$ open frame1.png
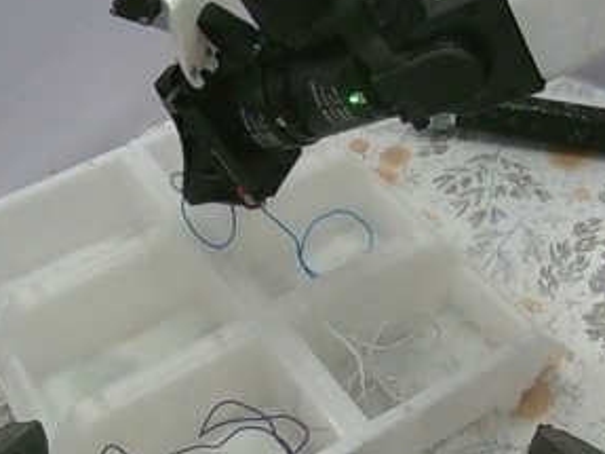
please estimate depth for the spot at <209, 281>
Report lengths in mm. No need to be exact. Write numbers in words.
six hundred eighteen millimetres
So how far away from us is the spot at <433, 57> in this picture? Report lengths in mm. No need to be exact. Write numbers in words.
four hundred sixteen millimetres
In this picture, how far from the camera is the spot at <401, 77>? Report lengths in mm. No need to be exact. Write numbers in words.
four hundred twenty-eight millimetres
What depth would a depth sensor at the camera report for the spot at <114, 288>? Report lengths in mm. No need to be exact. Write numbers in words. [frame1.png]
six hundred twenty-eight millimetres
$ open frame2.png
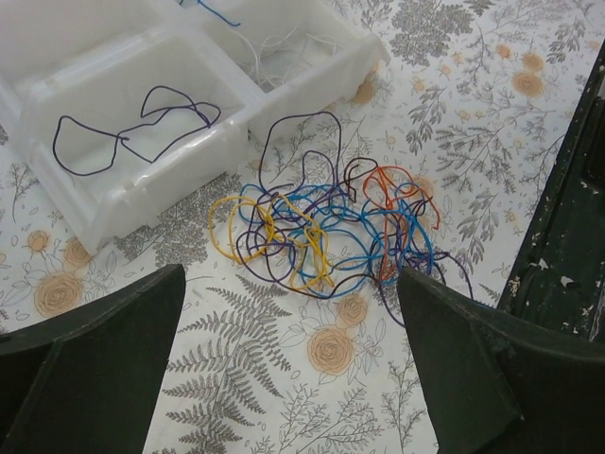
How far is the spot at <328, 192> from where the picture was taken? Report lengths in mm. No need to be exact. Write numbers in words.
three hundred seventy-one millimetres
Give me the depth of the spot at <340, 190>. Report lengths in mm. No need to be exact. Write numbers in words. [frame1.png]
seven hundred five millimetres
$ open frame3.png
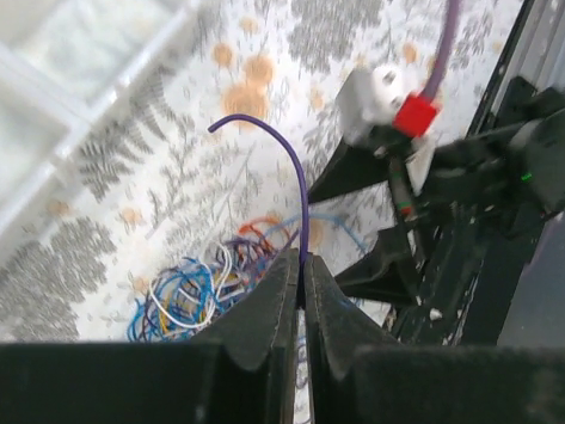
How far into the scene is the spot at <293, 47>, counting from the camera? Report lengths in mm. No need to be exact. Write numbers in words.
four hundred ninety-three millimetres
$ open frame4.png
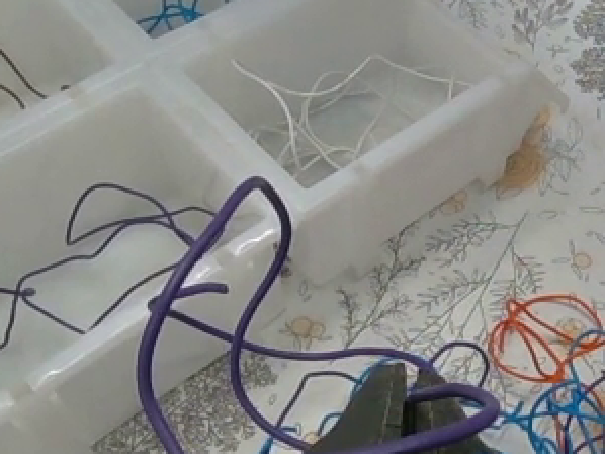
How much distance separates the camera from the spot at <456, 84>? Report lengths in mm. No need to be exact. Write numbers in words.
four hundred sixty-nine millimetres
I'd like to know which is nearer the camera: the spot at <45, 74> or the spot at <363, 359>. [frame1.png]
the spot at <363, 359>
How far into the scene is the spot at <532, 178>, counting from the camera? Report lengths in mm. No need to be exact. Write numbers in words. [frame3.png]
two hundred thirty-six millimetres
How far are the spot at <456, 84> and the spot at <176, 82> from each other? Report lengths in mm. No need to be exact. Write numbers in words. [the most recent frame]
one hundred sixty-nine millimetres
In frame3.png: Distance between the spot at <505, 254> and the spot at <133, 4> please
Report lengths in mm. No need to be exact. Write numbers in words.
four hundred eighty-five millimetres
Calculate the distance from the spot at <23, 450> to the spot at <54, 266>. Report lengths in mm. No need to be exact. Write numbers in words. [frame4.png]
one hundred eighteen millimetres
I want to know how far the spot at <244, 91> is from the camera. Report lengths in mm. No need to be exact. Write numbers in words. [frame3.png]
four hundred seventy millimetres
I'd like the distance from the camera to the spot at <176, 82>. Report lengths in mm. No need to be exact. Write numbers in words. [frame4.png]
three hundred ninety millimetres
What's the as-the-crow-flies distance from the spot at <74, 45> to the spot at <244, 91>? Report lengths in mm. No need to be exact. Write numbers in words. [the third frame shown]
one hundred fifty-eight millimetres
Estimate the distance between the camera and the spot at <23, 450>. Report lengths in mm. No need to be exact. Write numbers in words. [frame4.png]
three hundred nineteen millimetres
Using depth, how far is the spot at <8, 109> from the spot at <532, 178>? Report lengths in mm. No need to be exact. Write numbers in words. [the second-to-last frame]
four hundred one millimetres
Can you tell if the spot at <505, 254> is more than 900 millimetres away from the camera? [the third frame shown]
no
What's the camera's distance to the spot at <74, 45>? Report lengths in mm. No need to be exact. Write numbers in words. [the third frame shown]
four hundred twenty-five millimetres
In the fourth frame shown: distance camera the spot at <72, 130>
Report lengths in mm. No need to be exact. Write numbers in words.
three hundred eighty-three millimetres
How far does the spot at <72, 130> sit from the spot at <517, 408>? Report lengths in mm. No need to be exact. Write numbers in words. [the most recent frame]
two hundred forty millimetres
